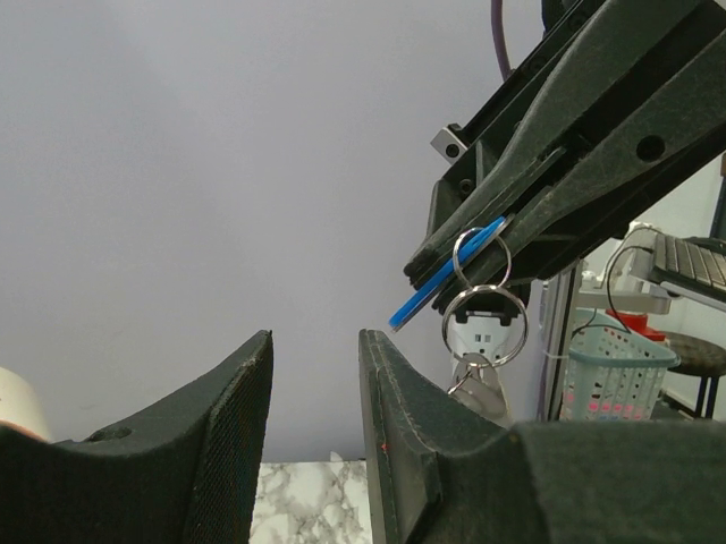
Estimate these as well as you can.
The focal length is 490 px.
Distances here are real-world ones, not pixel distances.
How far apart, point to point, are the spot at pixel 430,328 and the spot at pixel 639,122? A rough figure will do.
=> about 697 mm
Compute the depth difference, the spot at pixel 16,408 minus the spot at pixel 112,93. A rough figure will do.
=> about -182 mm
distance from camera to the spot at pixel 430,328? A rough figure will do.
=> about 835 mm
